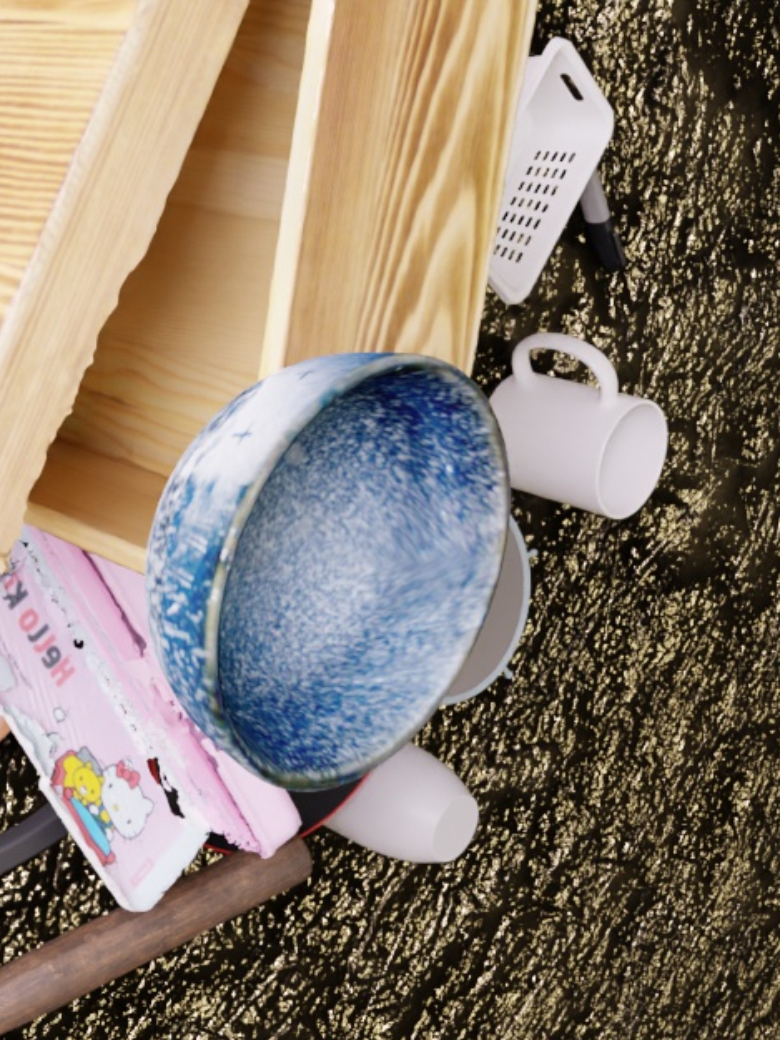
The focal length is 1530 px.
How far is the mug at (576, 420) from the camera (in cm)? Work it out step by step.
Endpoints: (578, 338), (578, 508)
Actual size: about 10.4 cm
Size in the image = 508 - 338 = 170 px
Distance = focal length * actual size / size in the image = 1530 * 10.4 / 170 = 93.6 cm
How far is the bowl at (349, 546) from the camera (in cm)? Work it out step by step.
Endpoints: (324, 356), (324, 789)
Actual size: about 11.4 cm
Size in the image = 789 - 356 = 433 px
Distance = focal length * actual size / size in the image = 1530 * 11.4 / 433 = 40.3 cm
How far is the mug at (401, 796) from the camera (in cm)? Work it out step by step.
Endpoints: (446, 765), (368, 849)
Actual size: about 7.1 cm
Size in the image = sqrt((446 - 368)^2 + (849 - 765)^2) = 115 px
Distance = focal length * actual size / size in the image = 1530 * 7.1 / 115 = 94.5 cm
